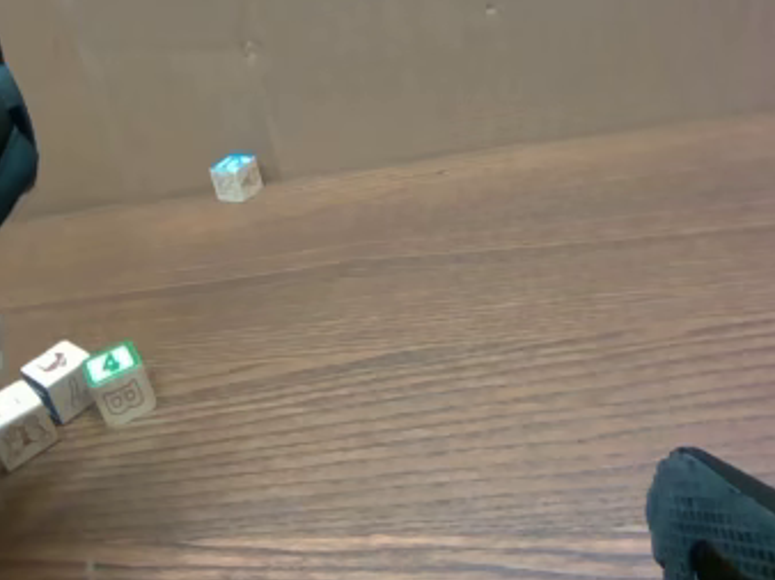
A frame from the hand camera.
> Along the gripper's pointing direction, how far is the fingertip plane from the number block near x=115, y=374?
approximately 25 centimeters
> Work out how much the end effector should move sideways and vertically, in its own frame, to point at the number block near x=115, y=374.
left: 10 centimeters and down: 17 centimeters
